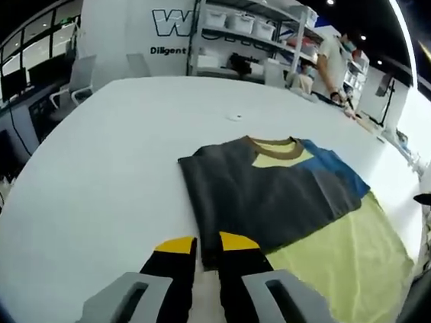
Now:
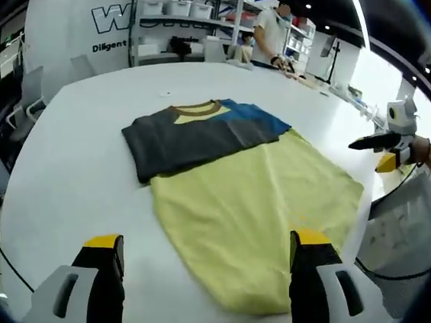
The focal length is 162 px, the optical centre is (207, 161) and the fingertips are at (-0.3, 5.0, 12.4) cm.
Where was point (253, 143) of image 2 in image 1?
[342, 211]
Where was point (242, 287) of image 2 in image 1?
out of view
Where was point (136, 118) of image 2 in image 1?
[202, 146]
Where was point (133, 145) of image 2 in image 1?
[196, 190]
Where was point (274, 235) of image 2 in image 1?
out of view
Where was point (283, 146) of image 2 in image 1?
[364, 215]
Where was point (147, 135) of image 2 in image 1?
[217, 174]
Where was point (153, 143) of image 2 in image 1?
[225, 190]
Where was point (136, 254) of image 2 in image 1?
out of view
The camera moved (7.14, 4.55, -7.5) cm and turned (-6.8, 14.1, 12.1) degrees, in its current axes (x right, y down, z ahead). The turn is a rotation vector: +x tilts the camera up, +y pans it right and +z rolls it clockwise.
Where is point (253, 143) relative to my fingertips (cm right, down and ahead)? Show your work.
Match in image 1: (342, 211)
Lens distortion: too large to triangulate
Depth: about 29.1 cm
Right of the camera: about 8.6 cm
Down from the camera: about -3.4 cm
From the fingertips = (right, down, depth) - fingertips = (8.6, -3.4, 29.1) - (-0.3, 5.0, 12.4) = (8.9, -8.4, 16.7) cm
Between the fingers? no
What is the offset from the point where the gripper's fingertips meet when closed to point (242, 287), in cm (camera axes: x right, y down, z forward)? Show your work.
Match in image 1: out of view, so can't triangulate
Depth: about 12.0 cm
Right of the camera: about 3.5 cm
Down from the camera: about 12.3 cm
From the fingertips = (right, down, depth) - fingertips = (3.5, 12.3, 12.0) - (-0.3, 5.0, 12.4) = (3.8, 7.3, -0.4) cm
Between the fingers? no
